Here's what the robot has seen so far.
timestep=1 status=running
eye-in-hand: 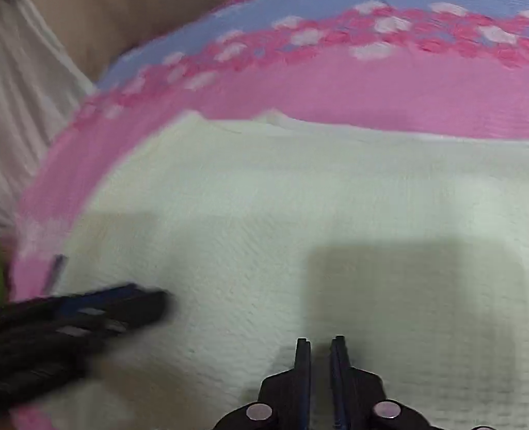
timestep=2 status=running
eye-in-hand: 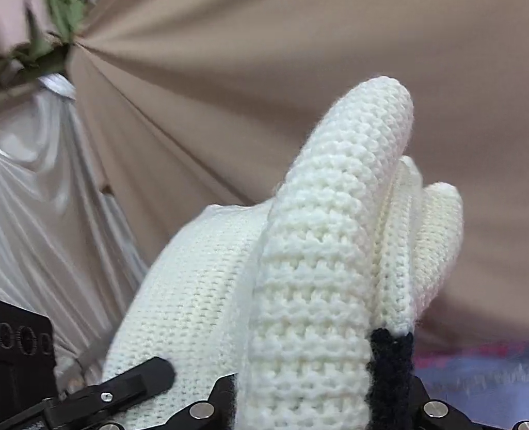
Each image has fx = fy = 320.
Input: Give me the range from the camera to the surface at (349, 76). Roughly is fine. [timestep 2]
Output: 0.38m
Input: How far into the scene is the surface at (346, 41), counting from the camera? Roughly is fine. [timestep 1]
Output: 0.28m
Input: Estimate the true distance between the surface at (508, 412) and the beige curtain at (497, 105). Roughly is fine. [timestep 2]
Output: 0.51m
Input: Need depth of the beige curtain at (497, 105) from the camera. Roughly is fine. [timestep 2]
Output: 0.29m
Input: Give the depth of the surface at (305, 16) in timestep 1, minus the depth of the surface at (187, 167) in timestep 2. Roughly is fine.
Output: -0.25m
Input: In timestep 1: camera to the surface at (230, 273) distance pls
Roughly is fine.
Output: 0.17m
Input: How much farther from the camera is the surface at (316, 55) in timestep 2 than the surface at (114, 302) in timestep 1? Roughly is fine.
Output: 0.24m
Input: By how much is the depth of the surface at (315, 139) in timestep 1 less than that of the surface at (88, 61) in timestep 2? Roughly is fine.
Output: 0.44m
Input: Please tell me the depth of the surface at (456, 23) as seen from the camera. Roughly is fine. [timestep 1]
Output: 0.23m
